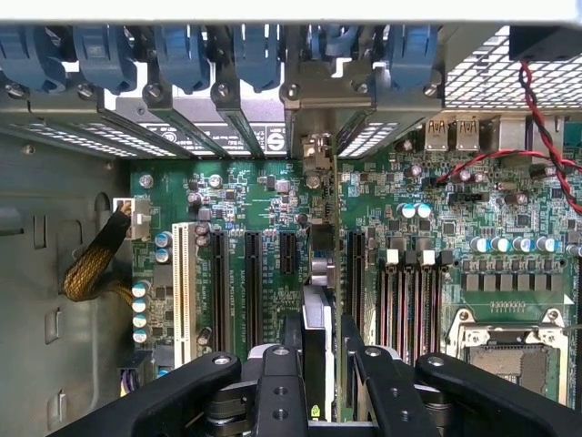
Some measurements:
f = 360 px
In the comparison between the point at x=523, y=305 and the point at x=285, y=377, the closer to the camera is the point at x=285, y=377.
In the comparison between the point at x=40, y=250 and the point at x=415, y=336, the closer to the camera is the point at x=40, y=250.
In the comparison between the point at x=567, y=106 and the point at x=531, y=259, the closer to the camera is the point at x=567, y=106.
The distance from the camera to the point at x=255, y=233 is 8.3 inches.
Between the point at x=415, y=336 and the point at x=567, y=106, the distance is 5.7 inches.
